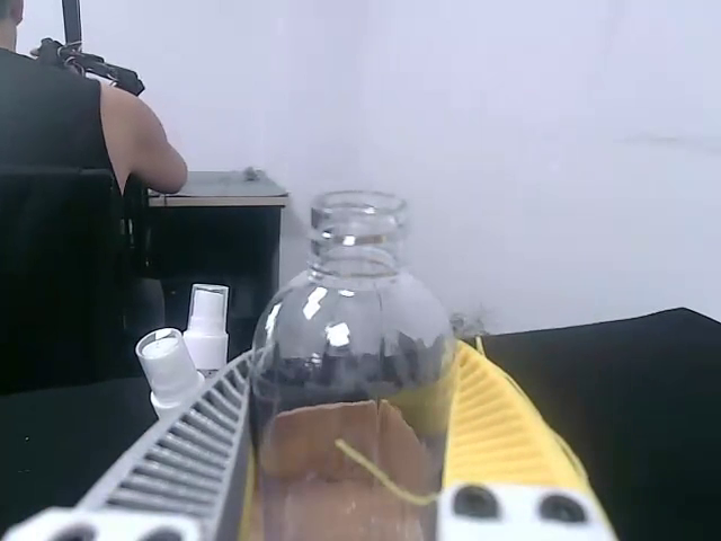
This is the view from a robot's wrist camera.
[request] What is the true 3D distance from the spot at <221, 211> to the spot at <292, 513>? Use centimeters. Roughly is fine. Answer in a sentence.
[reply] The actual distance between the spot at <221, 211> and the spot at <292, 513> is close to 160 centimeters.
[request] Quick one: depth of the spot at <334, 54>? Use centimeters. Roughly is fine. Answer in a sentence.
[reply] Measured from the camera, the spot at <334, 54> is 166 centimeters away.
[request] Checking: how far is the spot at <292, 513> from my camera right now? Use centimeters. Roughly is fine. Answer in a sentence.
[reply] The range from the camera to the spot at <292, 513> is 10 centimeters.
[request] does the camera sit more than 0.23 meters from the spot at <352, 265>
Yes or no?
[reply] No
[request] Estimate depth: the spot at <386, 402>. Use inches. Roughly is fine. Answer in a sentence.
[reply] The range from the camera to the spot at <386, 402> is 4 inches.
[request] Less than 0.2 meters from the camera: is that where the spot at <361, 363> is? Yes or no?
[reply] Yes
